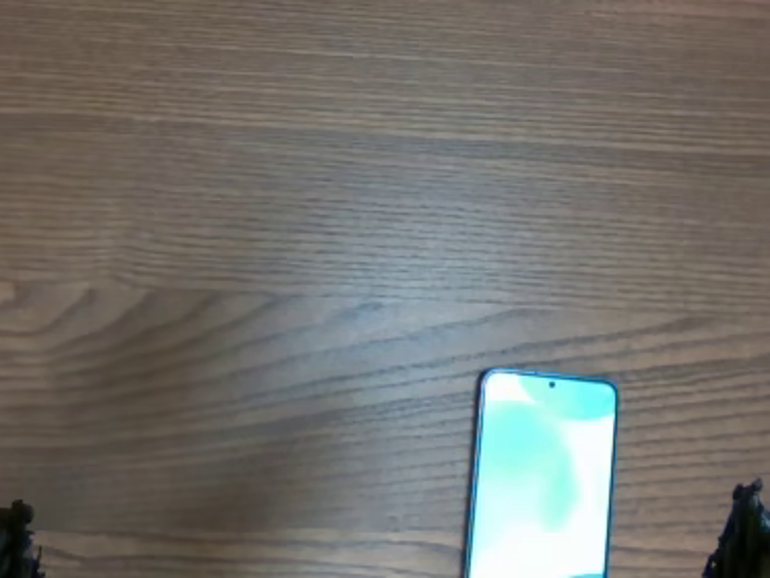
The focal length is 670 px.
| the phone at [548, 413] lateral displacement from the gripper axis | Right: 101 mm. |
| the phone forward offset from fingertips along the tool axis | 222 mm. |
